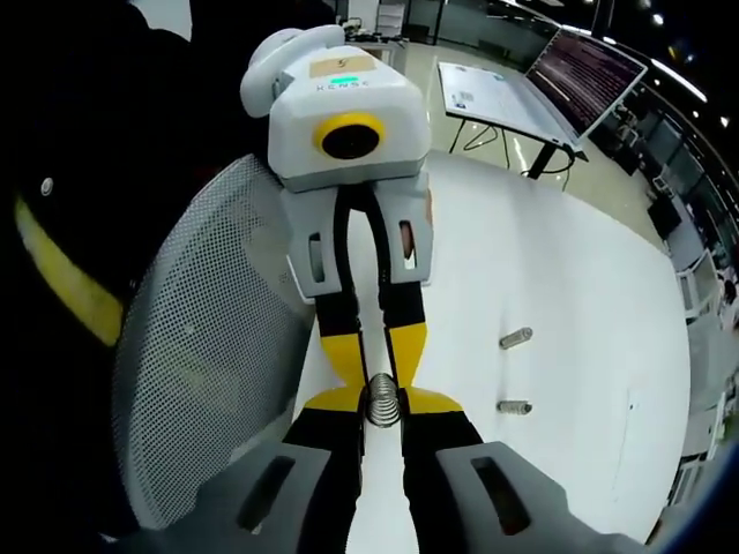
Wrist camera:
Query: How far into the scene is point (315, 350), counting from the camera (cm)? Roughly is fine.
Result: 27 cm.
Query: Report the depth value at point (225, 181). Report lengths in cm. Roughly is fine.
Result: 17 cm.
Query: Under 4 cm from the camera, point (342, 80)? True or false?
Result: False.
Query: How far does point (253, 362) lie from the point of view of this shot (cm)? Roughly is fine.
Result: 22 cm.
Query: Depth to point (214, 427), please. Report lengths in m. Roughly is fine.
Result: 0.16 m.
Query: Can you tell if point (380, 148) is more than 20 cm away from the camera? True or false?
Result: False.
